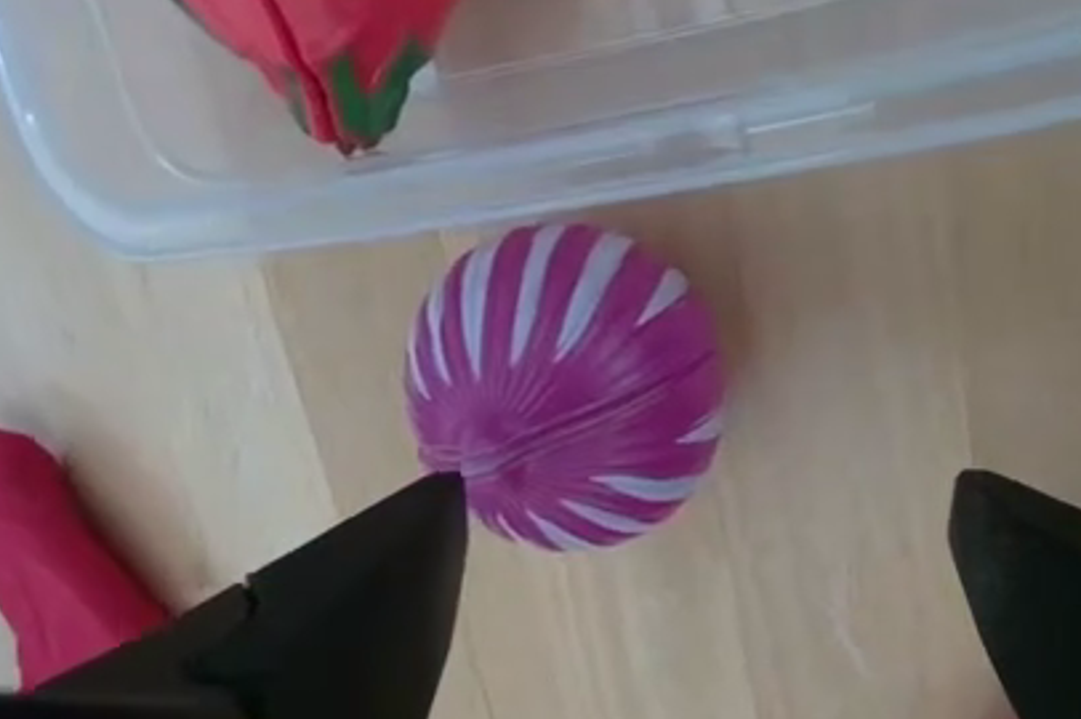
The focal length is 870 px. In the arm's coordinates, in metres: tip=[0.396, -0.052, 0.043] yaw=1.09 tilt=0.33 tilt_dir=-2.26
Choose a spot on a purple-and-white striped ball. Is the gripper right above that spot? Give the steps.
Purple-and-white striped ball: at (565, 387)
Where the gripper would land: (785, 399)
Gap right in the picture ≈ -0.025 m
Gap up in the picture ≈ 0.012 m
Picture right, in the arm's axes = (cos(yaw), sin(yaw)) = (cos(1.09), sin(1.09)) = (0.462, 0.887)
Picture up, in the arm's axes = (-sin(yaw), cos(yaw)) = (-0.887, 0.462)
Move = gap right · picture right + gap up · picture up = -0.025 · (0.462, 0.887) + 0.012 · (-0.887, 0.462) = (-0.022, -0.017) m
Target = tip + move = (0.396, -0.052) + (-0.022, -0.017) = (0.374, -0.069) m
Length of the move = √((-0.022)² + (-0.017)²) = 0.028 m
Lined up (within 0.02 m)? 0.028 ≥ 0.02, so no
